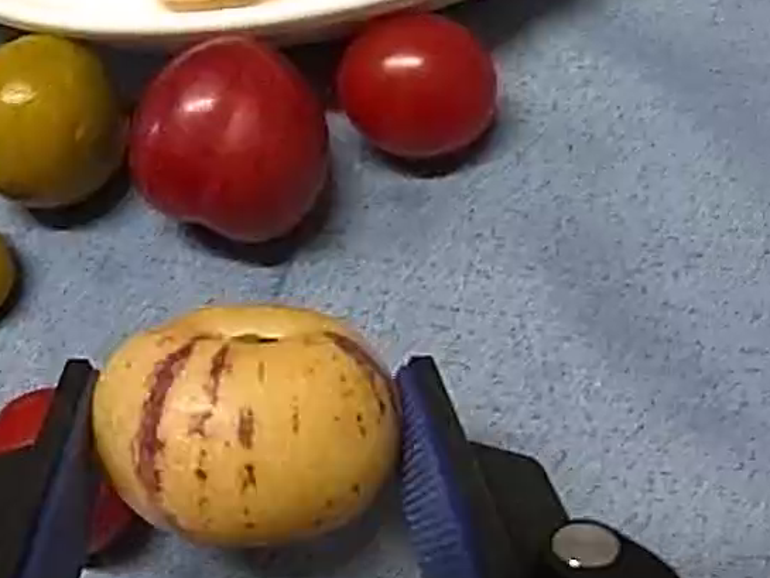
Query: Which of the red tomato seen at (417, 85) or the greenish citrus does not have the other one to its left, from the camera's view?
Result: the greenish citrus
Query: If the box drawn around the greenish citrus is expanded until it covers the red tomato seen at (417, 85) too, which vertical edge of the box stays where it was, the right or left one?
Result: left
